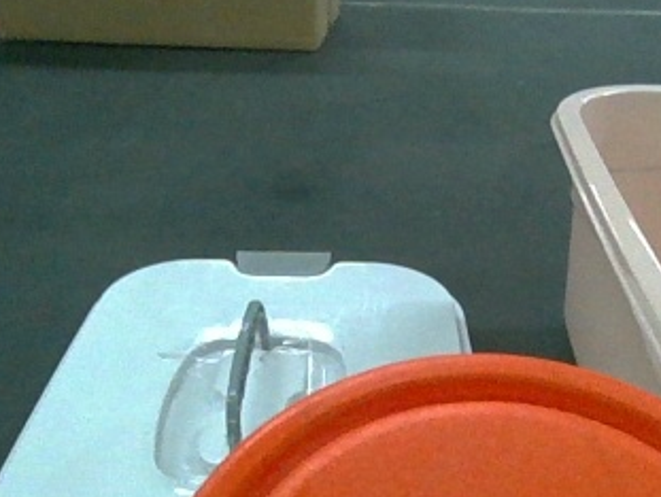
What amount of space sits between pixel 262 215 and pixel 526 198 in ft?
0.752

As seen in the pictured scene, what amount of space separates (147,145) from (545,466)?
0.833 meters

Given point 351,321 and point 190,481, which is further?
point 351,321

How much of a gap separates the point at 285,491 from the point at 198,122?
0.893m

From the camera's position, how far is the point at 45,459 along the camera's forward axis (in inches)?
16.45

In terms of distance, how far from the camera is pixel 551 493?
70 millimetres

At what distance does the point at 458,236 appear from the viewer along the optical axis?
2.228 ft

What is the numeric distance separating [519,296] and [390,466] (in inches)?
20.76

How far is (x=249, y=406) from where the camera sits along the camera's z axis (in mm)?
453

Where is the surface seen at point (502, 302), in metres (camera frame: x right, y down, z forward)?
(0.116, 0.037, 0.574)

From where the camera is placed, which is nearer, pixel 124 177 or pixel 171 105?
pixel 124 177

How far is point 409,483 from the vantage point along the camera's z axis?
2.78 inches

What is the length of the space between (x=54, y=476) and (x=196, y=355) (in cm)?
11.8

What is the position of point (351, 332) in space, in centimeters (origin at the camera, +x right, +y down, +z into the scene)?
(1.3, 5.2, 51.8)

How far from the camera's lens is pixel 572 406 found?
7.1 centimetres

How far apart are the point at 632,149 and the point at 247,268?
0.260m

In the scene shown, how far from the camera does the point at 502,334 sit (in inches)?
21.08

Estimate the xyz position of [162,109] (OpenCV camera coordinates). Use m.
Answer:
(-0.187, -0.154, 0.978)

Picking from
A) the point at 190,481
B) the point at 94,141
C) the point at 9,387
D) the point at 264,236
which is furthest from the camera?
the point at 94,141

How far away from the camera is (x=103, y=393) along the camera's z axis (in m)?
0.466

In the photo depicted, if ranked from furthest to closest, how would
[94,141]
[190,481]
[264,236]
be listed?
1. [94,141]
2. [264,236]
3. [190,481]

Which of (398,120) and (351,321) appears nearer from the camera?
(351,321)

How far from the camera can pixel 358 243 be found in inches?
26.32
